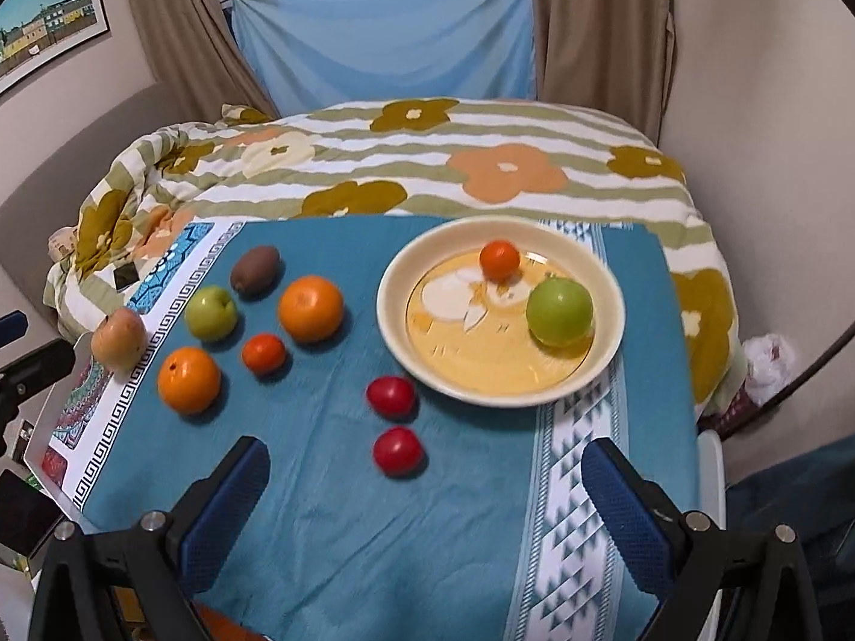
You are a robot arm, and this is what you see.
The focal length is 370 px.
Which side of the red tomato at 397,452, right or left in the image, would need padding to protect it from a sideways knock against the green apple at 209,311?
left

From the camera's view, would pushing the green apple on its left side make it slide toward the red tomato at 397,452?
yes

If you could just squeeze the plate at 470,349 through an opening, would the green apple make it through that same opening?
yes

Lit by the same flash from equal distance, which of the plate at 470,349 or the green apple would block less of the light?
the green apple

